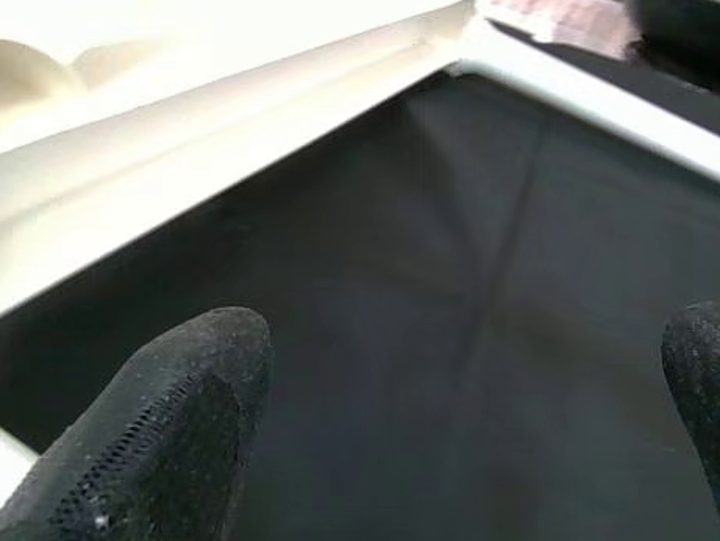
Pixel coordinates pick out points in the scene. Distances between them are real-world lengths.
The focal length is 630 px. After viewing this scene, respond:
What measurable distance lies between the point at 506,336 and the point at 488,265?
50 mm

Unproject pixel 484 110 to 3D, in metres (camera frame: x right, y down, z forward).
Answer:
(0.089, -0.114, 0.445)

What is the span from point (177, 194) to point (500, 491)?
141mm

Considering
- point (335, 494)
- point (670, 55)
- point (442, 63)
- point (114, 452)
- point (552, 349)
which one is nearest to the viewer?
point (114, 452)

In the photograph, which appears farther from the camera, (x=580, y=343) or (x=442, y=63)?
(x=442, y=63)

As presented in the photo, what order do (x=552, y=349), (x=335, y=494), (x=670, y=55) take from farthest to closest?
(x=670, y=55) → (x=552, y=349) → (x=335, y=494)

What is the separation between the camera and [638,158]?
17.52 inches

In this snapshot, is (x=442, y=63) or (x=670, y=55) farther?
(x=670, y=55)

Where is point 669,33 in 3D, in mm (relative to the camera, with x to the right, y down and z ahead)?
(438, -336, 858)

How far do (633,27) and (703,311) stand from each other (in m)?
0.987

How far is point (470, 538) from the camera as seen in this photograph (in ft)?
0.608

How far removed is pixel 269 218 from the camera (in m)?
0.289

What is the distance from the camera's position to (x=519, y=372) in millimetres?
248

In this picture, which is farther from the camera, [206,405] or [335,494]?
[335,494]

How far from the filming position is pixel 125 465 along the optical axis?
65 mm

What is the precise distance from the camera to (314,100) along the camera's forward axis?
0.901 ft

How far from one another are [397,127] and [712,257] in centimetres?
20.8

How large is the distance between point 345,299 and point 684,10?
801mm

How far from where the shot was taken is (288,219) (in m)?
0.291

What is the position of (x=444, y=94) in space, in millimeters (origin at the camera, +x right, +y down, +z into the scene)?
(61, -126, 449)

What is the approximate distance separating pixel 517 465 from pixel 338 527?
0.068 metres

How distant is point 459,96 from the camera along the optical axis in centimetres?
45.4

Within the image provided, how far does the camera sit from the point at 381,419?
215 mm
